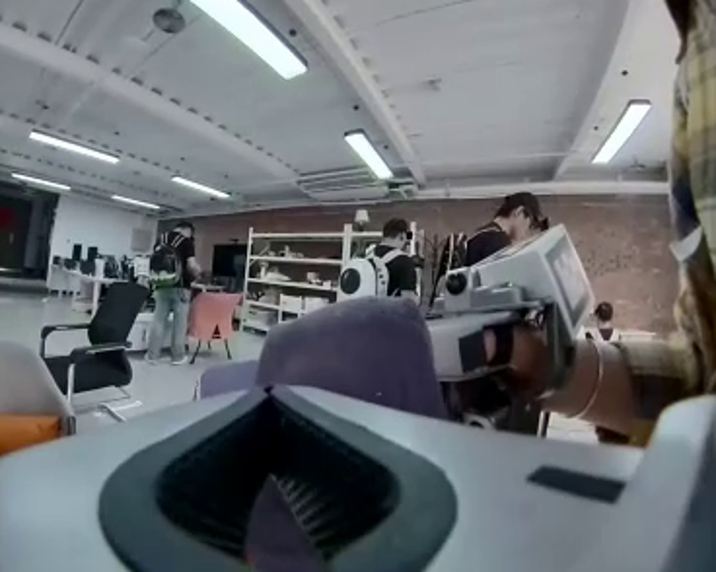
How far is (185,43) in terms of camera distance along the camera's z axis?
1537mm

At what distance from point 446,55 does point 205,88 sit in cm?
219.7

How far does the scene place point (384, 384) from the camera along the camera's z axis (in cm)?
13.9

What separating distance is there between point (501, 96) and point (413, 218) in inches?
91.56

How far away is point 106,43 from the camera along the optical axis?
127.0 centimetres

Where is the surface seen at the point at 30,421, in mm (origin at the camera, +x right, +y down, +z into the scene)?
(-936, 479, 506)

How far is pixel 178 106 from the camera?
2324 millimetres

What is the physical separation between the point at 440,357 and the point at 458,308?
0.07m

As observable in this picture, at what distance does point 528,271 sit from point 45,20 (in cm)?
306.9

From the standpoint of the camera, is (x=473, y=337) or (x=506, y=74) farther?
(x=506, y=74)

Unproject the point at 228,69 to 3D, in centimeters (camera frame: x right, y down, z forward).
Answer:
(-100.8, -189.0, 194.0)

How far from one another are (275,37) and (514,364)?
1.93 meters

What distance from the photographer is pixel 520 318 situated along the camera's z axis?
198 millimetres

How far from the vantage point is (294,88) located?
232.5 centimetres

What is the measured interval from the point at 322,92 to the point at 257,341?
3.62 metres

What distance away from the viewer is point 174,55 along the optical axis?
5.365 ft

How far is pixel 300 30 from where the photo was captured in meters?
1.62

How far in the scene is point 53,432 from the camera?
21.27 inches

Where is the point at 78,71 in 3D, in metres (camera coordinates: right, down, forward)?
(-2.259, -1.850, 1.320)
